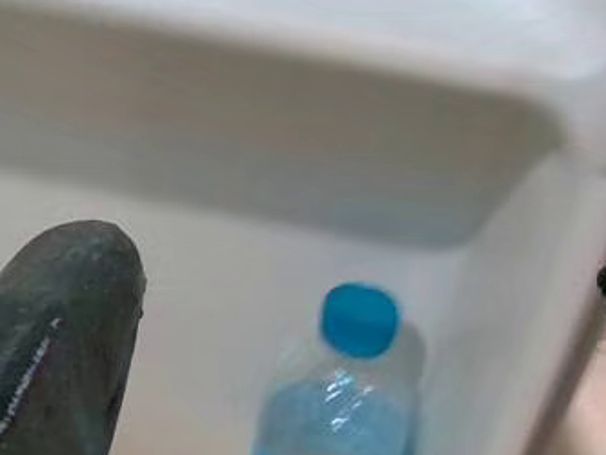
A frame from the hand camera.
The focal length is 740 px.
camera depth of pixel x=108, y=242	9 centimetres
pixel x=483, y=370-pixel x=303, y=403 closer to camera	pixel x=483, y=370
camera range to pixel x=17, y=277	8 centimetres
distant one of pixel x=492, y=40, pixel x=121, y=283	pixel x=492, y=40
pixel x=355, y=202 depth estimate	27 centimetres
